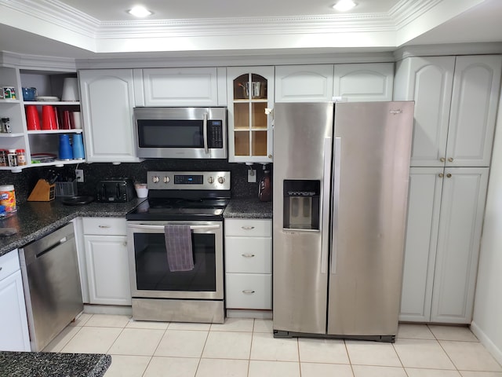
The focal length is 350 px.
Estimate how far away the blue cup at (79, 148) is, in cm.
293.8
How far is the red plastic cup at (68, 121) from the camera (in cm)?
292.4
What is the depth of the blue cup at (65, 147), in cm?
292.6
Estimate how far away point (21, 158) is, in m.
2.676
